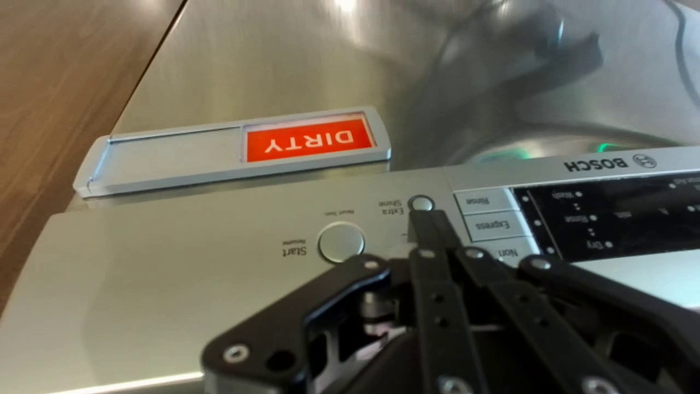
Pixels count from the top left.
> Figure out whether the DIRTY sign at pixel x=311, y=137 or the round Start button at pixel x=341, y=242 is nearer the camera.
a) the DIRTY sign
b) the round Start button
b)
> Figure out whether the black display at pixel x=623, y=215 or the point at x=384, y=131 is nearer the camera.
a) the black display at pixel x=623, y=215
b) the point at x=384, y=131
a)
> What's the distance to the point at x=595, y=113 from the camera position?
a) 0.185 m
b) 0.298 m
b)
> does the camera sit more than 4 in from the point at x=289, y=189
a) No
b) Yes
b)
